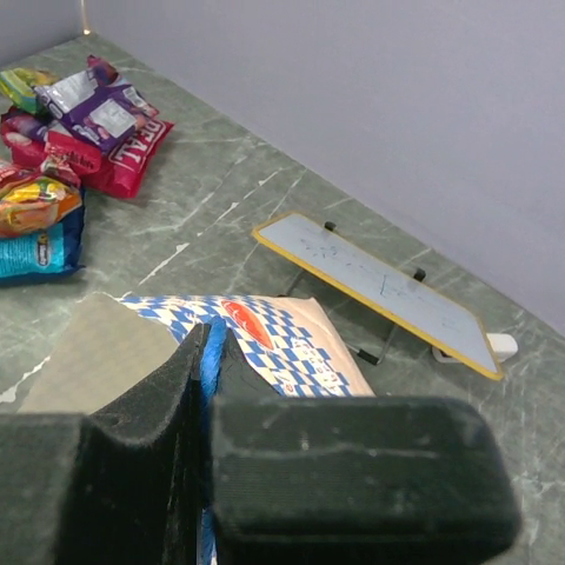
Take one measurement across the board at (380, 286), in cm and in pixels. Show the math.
Real size ≈ 29.3 cm
Edges: (271, 221), (492, 352)
Apparent size = √((492 - 271)² + (352 - 221)²) = 257 px
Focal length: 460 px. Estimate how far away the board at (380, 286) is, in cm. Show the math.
Distance from the camera = focal length × real size / apparent size = 460 × 29.3 / 257 = 52.4 cm
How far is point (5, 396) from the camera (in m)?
0.50
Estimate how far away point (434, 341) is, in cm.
46.1
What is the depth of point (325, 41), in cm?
65.2
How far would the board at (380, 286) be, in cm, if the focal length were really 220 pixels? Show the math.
Distance from the camera = focal length × real size / apparent size = 220 × 29.3 / 257 = 25.1 cm
